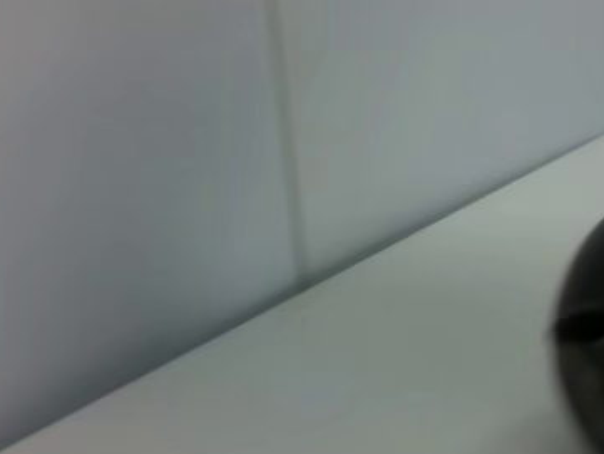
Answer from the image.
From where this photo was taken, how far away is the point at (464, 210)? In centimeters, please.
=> Around 60.5cm.
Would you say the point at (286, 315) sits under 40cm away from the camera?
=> Nope.
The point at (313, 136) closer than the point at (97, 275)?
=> Nope.
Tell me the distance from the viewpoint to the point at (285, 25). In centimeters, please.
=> Around 48.5cm.
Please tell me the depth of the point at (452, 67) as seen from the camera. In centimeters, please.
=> Around 58.8cm.
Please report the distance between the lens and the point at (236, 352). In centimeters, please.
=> Around 45.1cm.
